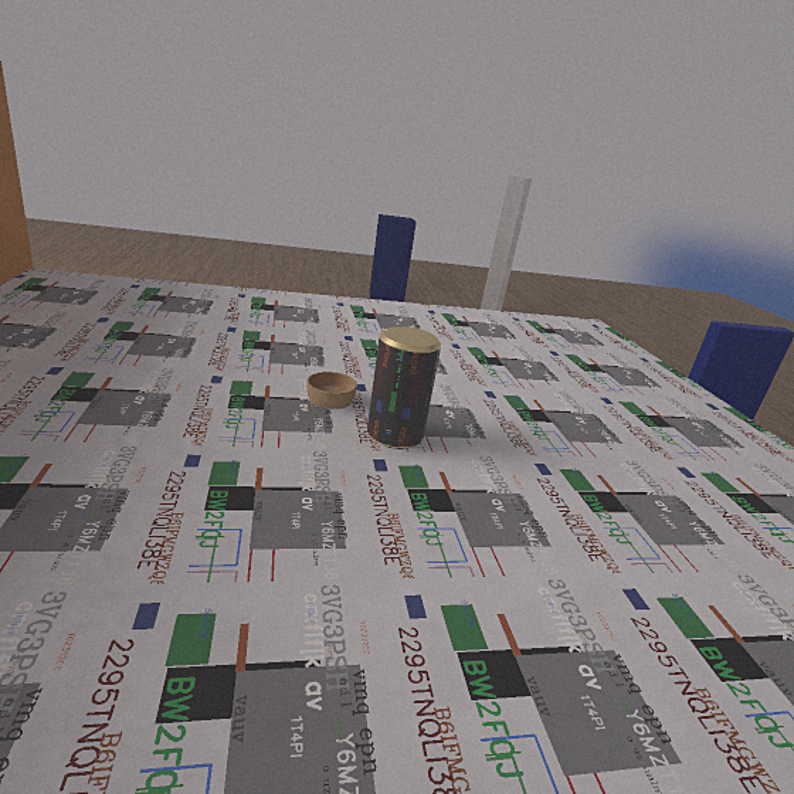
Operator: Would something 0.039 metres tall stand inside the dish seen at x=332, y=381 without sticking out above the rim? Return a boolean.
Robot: false
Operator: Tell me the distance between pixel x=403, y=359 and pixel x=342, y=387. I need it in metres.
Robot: 0.175 metres
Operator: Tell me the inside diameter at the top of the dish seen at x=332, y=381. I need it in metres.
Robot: 0.058 metres
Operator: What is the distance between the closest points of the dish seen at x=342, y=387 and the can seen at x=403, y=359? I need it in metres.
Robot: 0.045 metres
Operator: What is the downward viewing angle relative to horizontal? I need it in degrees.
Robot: 26°
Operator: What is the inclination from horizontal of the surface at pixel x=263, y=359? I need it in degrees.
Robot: 0°
